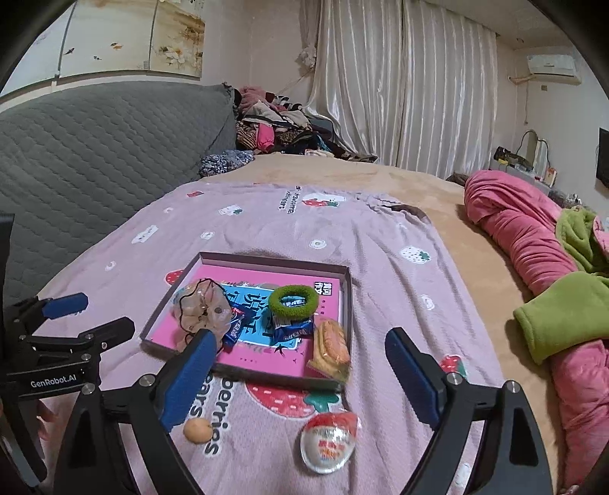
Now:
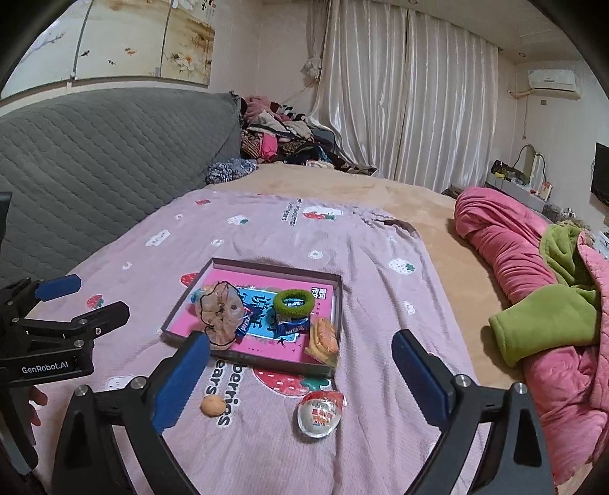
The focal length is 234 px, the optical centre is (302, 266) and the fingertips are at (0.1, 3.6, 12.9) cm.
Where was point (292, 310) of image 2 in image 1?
[291, 310]
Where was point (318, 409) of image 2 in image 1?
[326, 439]
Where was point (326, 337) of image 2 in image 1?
[334, 345]
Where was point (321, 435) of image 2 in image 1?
[330, 470]
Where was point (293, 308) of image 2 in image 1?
[292, 308]
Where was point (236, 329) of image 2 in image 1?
[223, 336]
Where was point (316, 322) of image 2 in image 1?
[321, 325]
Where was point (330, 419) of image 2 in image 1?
[341, 452]
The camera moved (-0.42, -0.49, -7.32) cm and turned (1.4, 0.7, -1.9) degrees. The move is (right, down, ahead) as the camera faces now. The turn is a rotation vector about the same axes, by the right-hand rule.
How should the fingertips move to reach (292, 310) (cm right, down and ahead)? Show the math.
In image 1: (291, 310)
Lens distortion: small
Corrected for the turn = (291, 310) rotated by (-1.4, -0.7, 1.9) degrees = (287, 316)
Shift in y = 316 - 310 = 6 px, too small to triangulate
Estimated depth ≈ 38.9 cm
Right of the camera = (x - centre x) · depth / focal length = (292 - 302) · 38.9 / 234 = -1.7 cm
Down from the camera = (y - centre y) · depth / focal length = (310 - 266) · 38.9 / 234 = 7.3 cm
From the fingertips = (right, down, depth) - fingertips = (-1.7, 7.3, 38.9) - (0.1, 3.6, 12.9) = (-1.8, 3.7, 26.0) cm
Would closing now pinch that exact spot? no
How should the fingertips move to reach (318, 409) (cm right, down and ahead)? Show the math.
In image 1: (326, 439)
Lens distortion: too large to triangulate
Estimated depth ≈ 24.4 cm
Right of the camera ≈ 1.9 cm
Down from the camera ≈ 17.2 cm
From the fingertips = (right, down, depth) - fingertips = (1.9, 17.2, 24.4) - (0.1, 3.6, 12.9) = (1.8, 13.6, 11.5) cm
Would closing now pinch that exact spot? no
